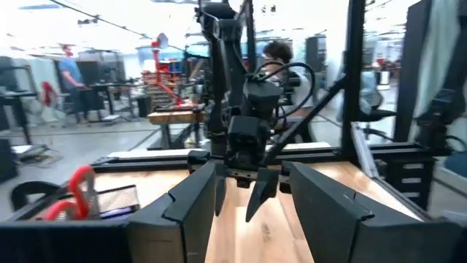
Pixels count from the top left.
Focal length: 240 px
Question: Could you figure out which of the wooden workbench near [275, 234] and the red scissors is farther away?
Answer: the wooden workbench

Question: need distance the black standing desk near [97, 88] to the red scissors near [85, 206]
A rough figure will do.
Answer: 560 centimeters

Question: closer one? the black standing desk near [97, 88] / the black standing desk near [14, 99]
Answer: the black standing desk near [14, 99]

